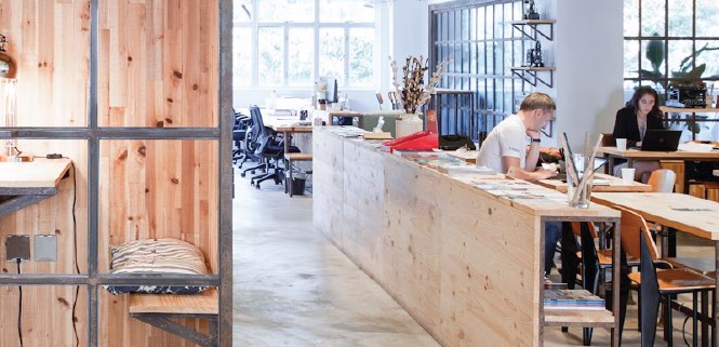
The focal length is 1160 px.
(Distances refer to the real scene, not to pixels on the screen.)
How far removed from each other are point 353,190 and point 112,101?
5.05 meters

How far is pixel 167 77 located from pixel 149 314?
1.21m

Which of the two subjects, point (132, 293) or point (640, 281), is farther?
point (640, 281)

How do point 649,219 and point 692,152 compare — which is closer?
point 649,219

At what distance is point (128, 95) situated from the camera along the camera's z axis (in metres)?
4.59

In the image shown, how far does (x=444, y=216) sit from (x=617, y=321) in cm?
140

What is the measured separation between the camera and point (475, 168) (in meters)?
6.81

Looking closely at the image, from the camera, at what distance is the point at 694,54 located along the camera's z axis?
51.8ft

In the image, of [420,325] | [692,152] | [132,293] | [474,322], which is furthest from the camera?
[692,152]

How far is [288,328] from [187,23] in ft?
9.56

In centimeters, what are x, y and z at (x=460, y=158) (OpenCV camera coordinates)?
(65, -10, 785)

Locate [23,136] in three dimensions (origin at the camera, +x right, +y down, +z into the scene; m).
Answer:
(-1.07, -0.12, 3.59)

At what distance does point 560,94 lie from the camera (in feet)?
46.0

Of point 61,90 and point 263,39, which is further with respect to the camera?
point 263,39

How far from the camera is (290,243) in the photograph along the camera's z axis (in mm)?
10502

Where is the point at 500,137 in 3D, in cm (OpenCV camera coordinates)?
(86, -22, 743)

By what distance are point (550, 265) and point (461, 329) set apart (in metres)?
0.66

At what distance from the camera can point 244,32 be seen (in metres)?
22.2

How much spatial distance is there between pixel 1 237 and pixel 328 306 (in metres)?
3.50

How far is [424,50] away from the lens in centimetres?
2006

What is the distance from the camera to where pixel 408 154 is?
306 inches

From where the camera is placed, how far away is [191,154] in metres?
4.65

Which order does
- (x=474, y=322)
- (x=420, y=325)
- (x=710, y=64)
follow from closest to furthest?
(x=474, y=322) < (x=420, y=325) < (x=710, y=64)
